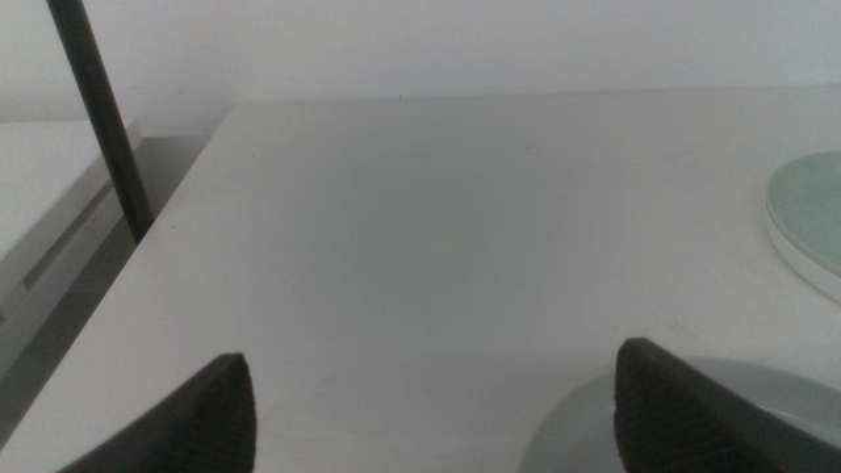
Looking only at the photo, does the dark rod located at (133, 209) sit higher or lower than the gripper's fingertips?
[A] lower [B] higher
[B]
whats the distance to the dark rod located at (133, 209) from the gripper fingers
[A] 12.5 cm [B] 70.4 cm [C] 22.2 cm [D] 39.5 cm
[D]
